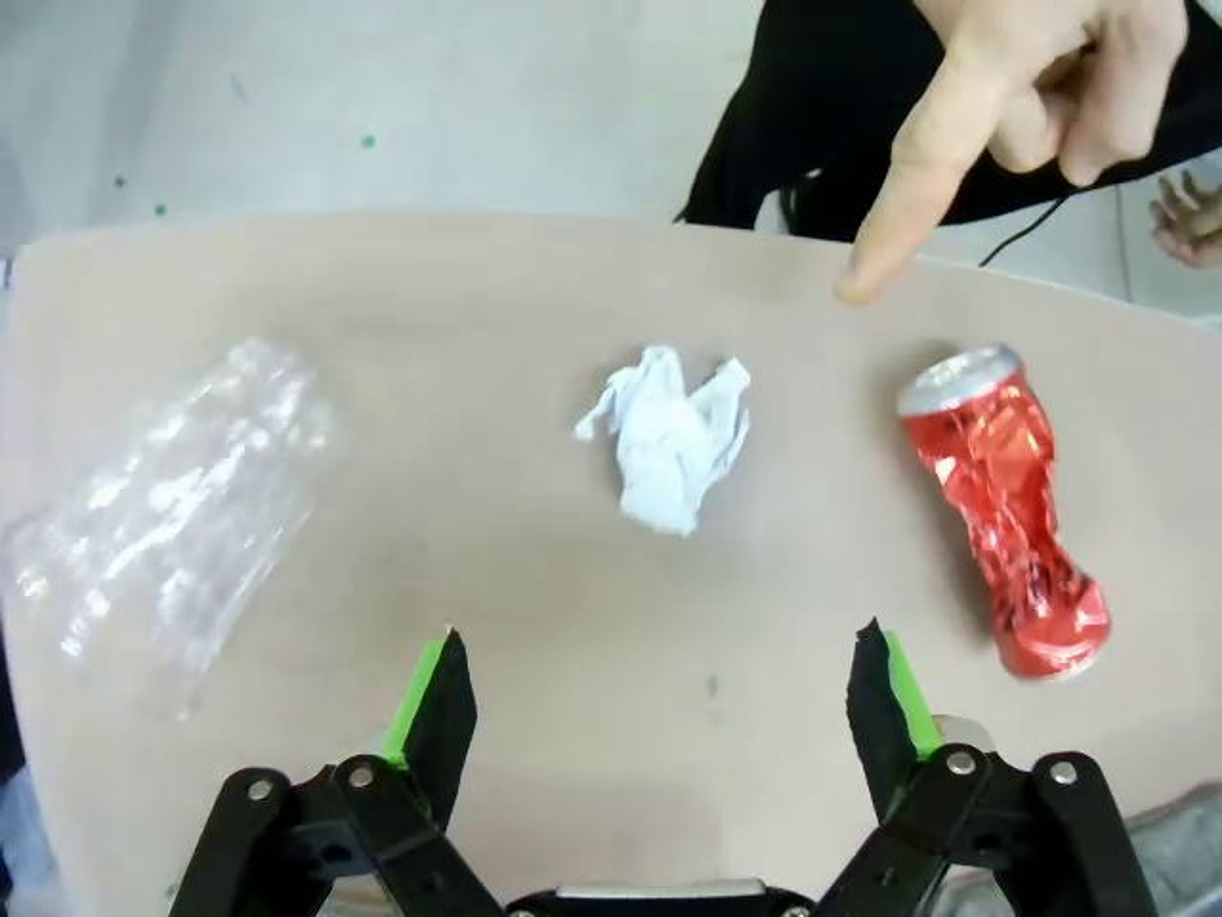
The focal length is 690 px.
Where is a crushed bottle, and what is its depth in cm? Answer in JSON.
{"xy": [163, 507], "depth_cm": 23.2}
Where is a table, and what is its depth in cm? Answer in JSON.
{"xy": [478, 268], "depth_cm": 24.3}
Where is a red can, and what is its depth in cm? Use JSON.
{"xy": [1003, 516], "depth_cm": 22.6}
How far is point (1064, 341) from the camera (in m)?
0.269
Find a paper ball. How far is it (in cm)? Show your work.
Position in the image: (665, 444)
Endpoints: (604, 391), (733, 468)
Apparent size = sqrt((733 - 604)^2 + (468 - 391)^2) = 150 px
True size: about 5.1 cm
Depth = focal length * true size / apparent size = 690 * 5.1 / 150 = 23.5 cm
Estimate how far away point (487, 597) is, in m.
0.246
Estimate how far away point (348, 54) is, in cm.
104.2
